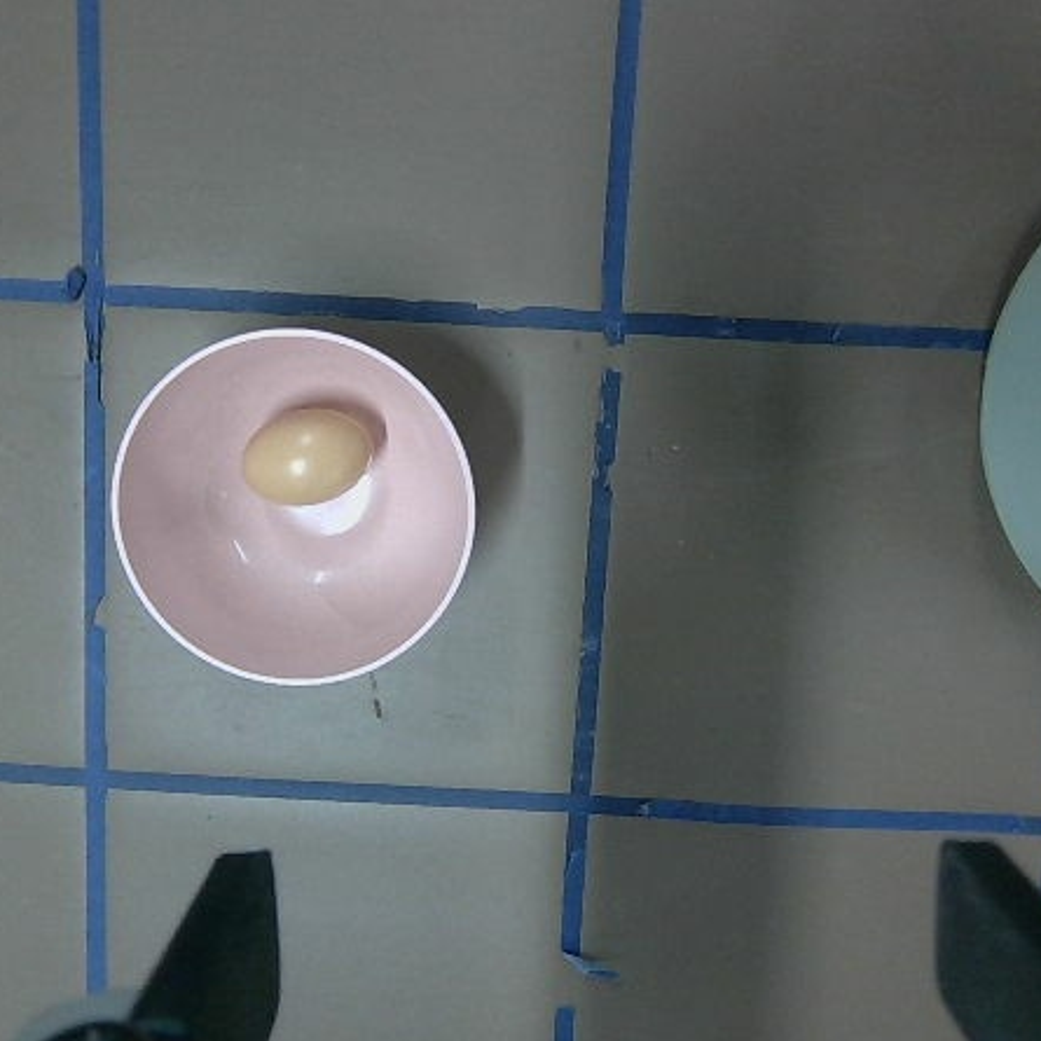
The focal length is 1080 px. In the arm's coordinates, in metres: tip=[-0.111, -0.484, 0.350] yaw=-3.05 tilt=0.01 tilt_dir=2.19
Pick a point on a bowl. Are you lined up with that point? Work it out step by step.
Bowl: at (298, 616)
Spot straight below the gripper: (544, 521)
Gap right in the picture ≈ -0.112 m
Gap up in the picture ≈ -0.037 m
Picture right, in the arm's axes = (cos(yaw), sin(yaw)) = (cos(-3.05), sin(-3.05)) = (-0.996, -0.091)
Picture up, in the arm's axes = (-sin(yaw), cos(yaw)) = (0.091, -0.996)
Move = gap right × picture right + gap up × picture up = -0.112 × (-0.996, -0.091) + (-0.037) × (0.091, -0.996) = (0.108, 0.047) m
Target = tip + move = (-0.111, -0.484) + (0.108, 0.047) = (-0.003, -0.437) m
Length of the move = √(0.108² + 0.047²) = 0.118 m
Lined up (within 0.02 m)? 0.118 ≥ 0.02, so no
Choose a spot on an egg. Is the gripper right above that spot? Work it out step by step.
Egg: at (302, 457)
Spot straight below the gripper: (544, 521)
Gap right in the picture ≈ -0.104 m
Gap up in the picture ≈ 0.037 m
Picture right, in the arm's axes = (cos(yaw), sin(yaw)) = (cos(-3.05), sin(-3.05)) = (-0.996, -0.091)
Picture up, in the arm's axes = (-sin(yaw), cos(yaw)) = (0.091, -0.996)
Move = gap right × picture right + gap up × picture up = -0.104 × (-0.996, -0.091) + 0.037 × (0.091, -0.996) = (0.107, -0.027) m
Target = tip + move = (-0.111, -0.484) + (0.107, -0.027) = (-0.004, -0.511) m
Length of the move = √(0.107² + (-0.027)²) = 0.110 m
Lined up (within 0.02 m)? 0.110 ≥ 0.02, so no
